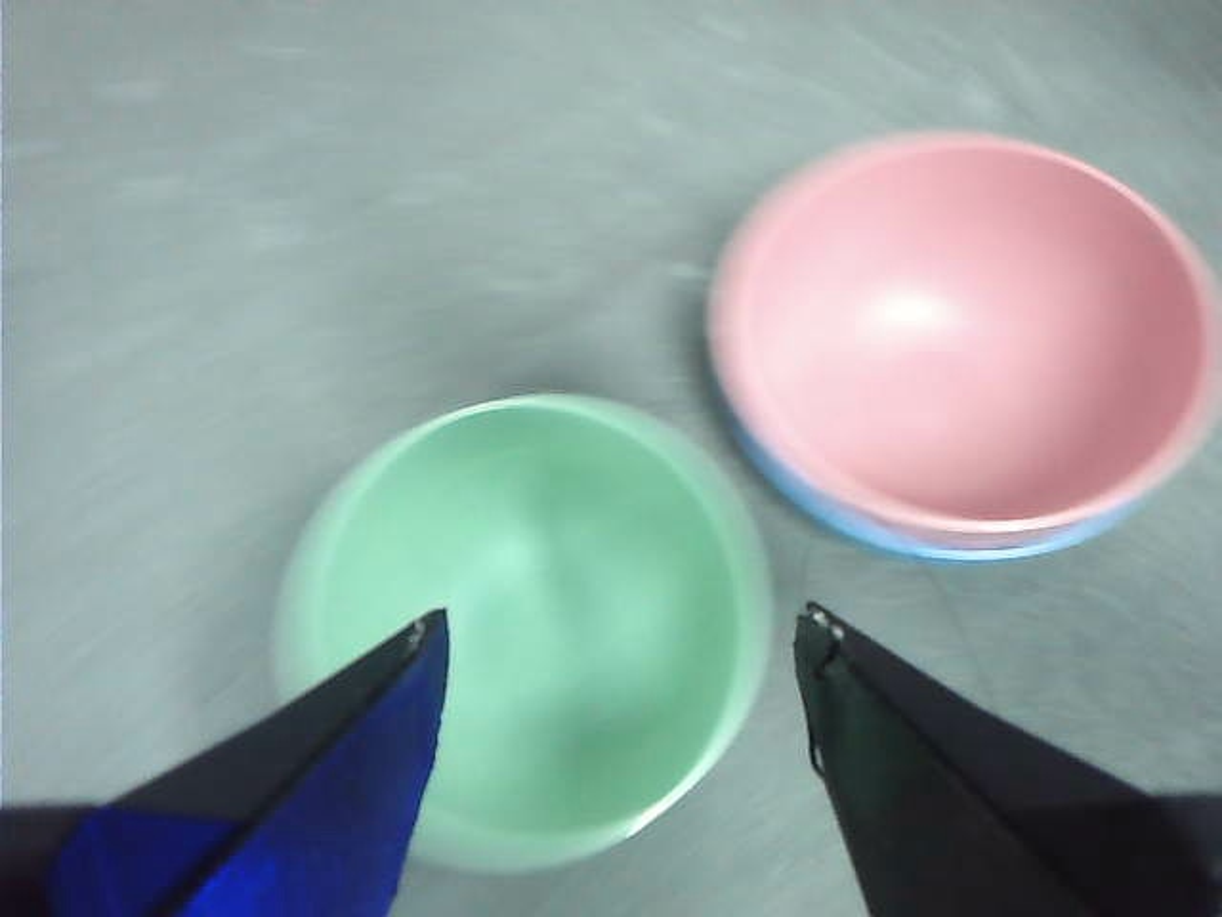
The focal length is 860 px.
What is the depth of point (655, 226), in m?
0.42
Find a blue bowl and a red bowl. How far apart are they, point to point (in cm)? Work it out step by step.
Blue bowl: at (841, 520), depth ≈ 31.5 cm
Red bowl: at (963, 335), depth ≈ 36.2 cm
Difference across the image ≈ 9.7 cm
Depth difference = 36.2 - 31.5 = 4.7 cm
Straight-line distance = √(difference across the image² + depth difference²) = √(9.7² + 4.7²) = 10.8 cm
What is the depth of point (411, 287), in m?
0.42
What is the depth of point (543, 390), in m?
0.40
